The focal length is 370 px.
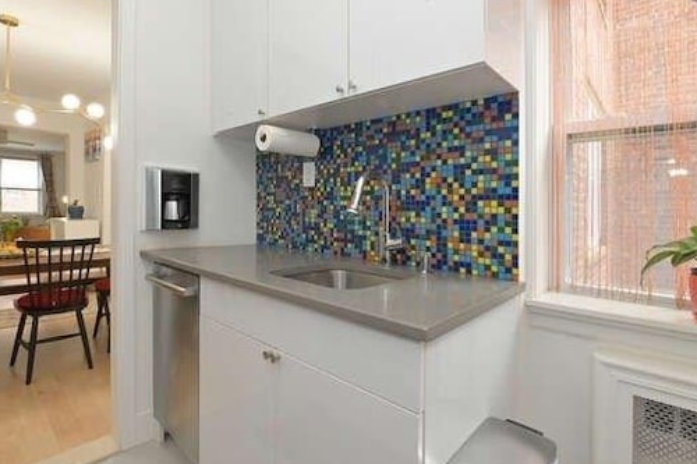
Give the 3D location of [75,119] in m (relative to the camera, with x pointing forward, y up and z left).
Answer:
(4.95, 1.57, 3.76)

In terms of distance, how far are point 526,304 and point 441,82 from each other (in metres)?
0.76

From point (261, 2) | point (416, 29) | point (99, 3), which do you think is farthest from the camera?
point (99, 3)

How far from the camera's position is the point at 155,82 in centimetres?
170

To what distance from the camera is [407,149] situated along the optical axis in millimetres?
1487

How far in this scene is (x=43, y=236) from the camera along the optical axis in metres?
4.92

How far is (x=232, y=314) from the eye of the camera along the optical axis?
4.02ft

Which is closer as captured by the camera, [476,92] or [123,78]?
[476,92]

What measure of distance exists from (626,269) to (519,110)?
60 cm

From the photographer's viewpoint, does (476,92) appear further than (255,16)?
No

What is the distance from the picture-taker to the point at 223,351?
1259mm

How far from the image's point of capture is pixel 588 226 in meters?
1.28

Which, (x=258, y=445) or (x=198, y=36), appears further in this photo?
(x=198, y=36)

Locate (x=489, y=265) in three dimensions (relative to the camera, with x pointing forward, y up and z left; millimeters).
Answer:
(1298, -109, -479)

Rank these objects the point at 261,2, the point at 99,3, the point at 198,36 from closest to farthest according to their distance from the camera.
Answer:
1. the point at 261,2
2. the point at 198,36
3. the point at 99,3

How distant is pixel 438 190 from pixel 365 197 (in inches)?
13.6

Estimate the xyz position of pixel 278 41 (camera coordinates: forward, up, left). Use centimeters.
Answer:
(146, 77, 29)

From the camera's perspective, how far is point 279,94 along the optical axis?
147 cm

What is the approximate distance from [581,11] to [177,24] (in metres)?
1.73

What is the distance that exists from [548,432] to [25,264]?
3056 millimetres

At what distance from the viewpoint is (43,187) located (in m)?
7.35

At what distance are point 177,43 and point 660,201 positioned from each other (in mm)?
2049

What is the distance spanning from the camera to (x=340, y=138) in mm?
1734
